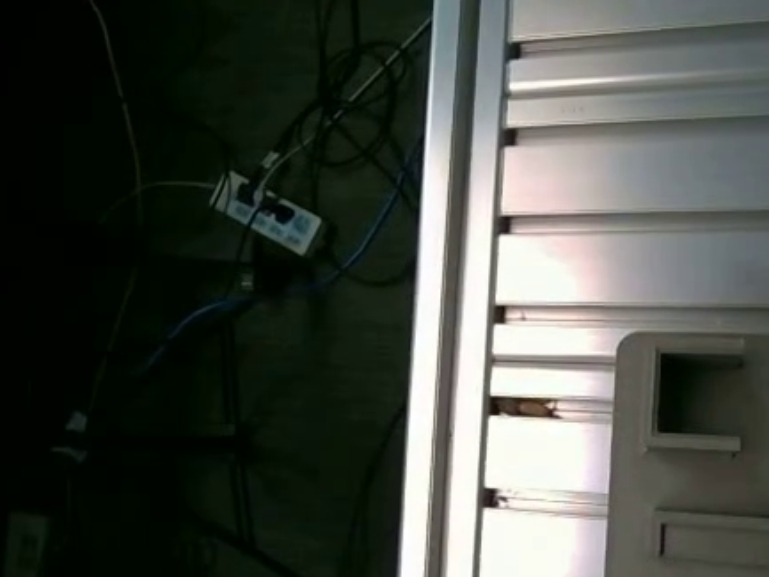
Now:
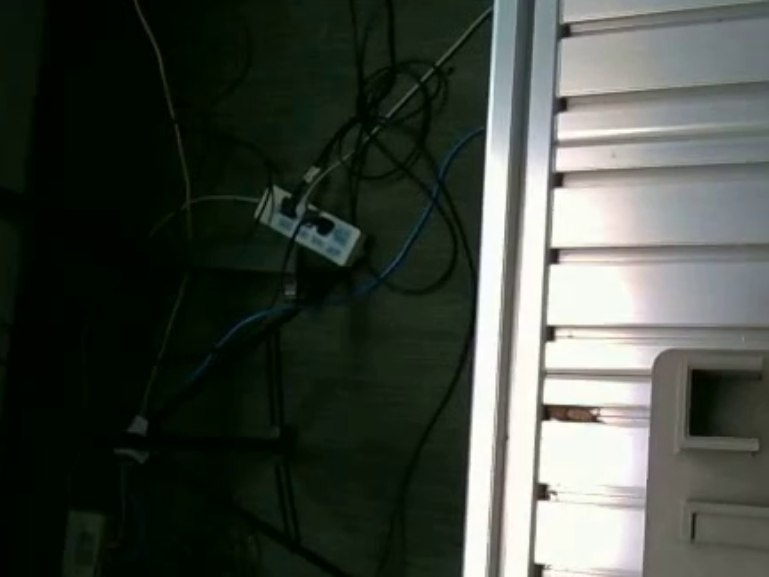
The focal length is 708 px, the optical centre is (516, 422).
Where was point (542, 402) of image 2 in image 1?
[489, 393]
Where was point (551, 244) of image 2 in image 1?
[501, 211]
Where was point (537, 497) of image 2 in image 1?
[483, 505]
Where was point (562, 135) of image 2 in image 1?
[514, 86]
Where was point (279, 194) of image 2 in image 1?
[236, 180]
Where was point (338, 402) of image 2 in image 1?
[297, 398]
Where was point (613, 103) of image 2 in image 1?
[575, 50]
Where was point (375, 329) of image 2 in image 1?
[336, 322]
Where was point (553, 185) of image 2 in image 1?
[504, 143]
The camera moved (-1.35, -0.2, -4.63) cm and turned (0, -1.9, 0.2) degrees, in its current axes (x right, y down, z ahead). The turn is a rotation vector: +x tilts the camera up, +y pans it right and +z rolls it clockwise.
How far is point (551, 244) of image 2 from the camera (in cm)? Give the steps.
Match in image 1: (501, 211)
Lens distortion: small
Corrected for the turn = (501, 211) rotated by (0, 1.9, -0.2) degrees = (524, 211)
Shift in y = 211 - 244 = -33 px
Pixels from centre = 211 - 422 = -211 px
Depth = (focal length * move down - pixels from centre * move ahead) / shift = (708 * (-0.2) - (-211) * (-4.63)) / (-33) = (-141.6 - 976.93) / (-33) = -1118.53 / (-33) = 33.9 cm
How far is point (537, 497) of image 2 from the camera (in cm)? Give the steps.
Match in image 1: (483, 505)
Lens distortion: small
Corrected for the turn = (483, 505) rotated by (0, 1.9, -0.2) degrees = (507, 505)
Shift in x = 507 - 537 = -30 px
Pixels from centre = 507 - 516 = -9 px
Depth = (focal length * move right - pixels from centre * move ahead) / shift = (708 * (-1.35) - (-9) * (-4.63)) / (-30) = (-955.8 - 41.67) / (-30) = -997.47 / (-30) = 33.2 cm
